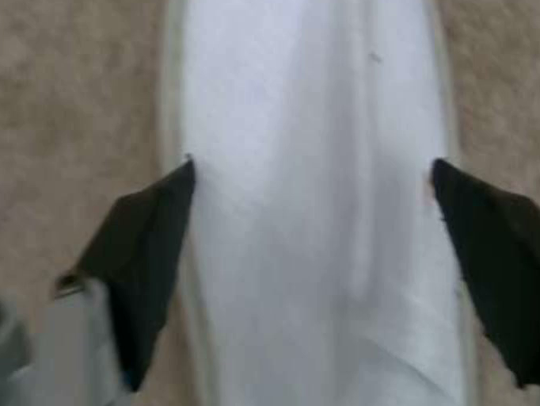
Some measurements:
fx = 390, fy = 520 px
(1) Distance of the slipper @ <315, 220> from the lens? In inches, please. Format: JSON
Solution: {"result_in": 5.6}
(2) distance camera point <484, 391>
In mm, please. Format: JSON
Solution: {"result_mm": 146}
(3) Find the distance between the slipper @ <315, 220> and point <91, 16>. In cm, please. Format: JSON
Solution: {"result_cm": 10.0}
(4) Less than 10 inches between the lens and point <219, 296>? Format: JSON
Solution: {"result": true}
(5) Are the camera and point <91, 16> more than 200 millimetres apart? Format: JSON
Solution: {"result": false}
